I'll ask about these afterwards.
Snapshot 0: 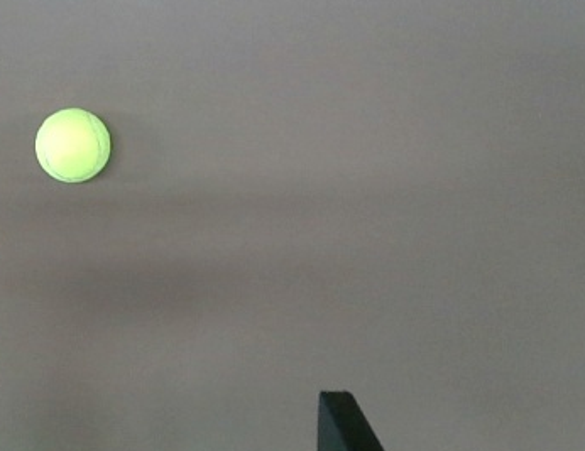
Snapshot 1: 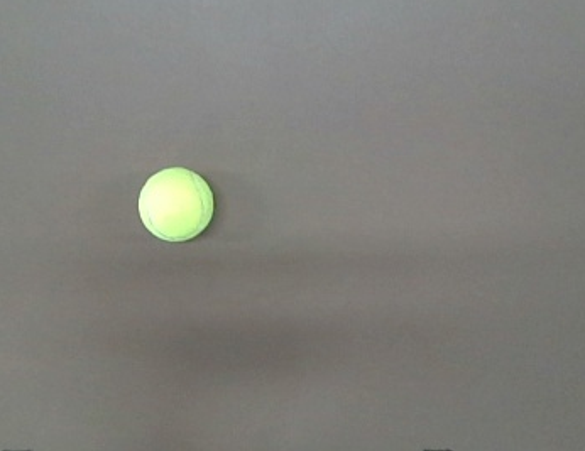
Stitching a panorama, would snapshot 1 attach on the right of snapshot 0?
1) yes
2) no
2) no
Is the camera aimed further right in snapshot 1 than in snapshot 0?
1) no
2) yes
1) no
